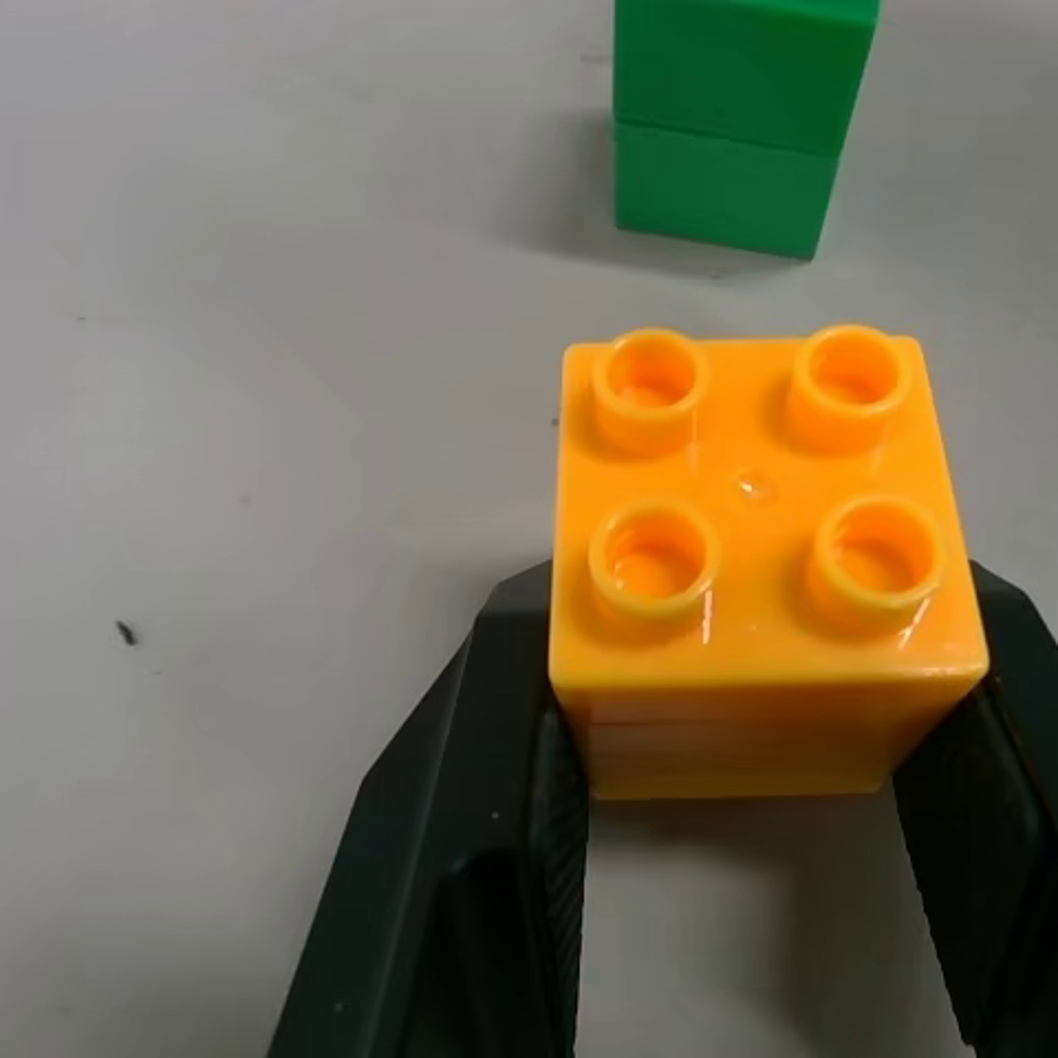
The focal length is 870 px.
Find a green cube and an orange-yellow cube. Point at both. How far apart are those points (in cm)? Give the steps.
Green cube: pixel (739, 109), depth ≈ 11.7 cm
Orange-yellow cube: pixel (752, 576), depth ≈ 7.0 cm
Gap across the image ≈ 6.1 cm
Depth gap = 11.7 - 7.0 = 4.7 cm
Distance = √(gap across the image² + depth gap²) = √(6.1² + 4.7²) = 7.7 cm
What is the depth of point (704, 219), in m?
0.13
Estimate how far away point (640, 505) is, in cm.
6.9
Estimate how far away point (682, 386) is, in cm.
7.9
